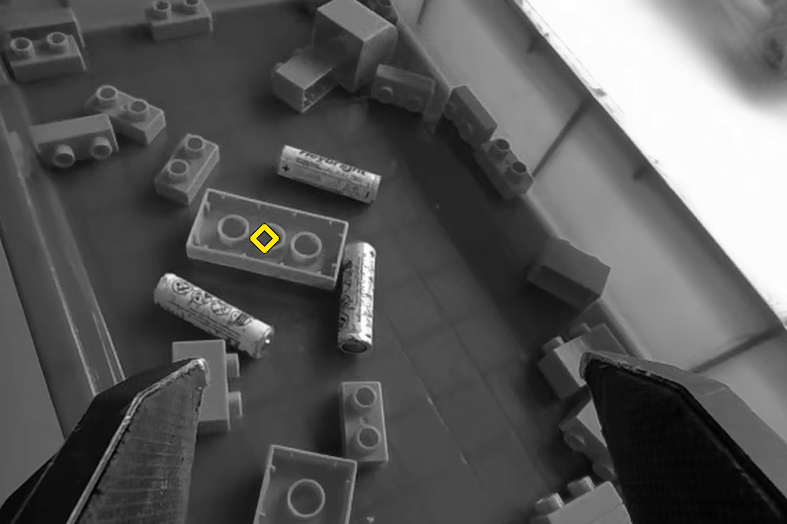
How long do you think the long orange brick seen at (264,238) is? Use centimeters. roughly 5.7 cm
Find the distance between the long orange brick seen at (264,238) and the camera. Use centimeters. roughly 21.2 cm
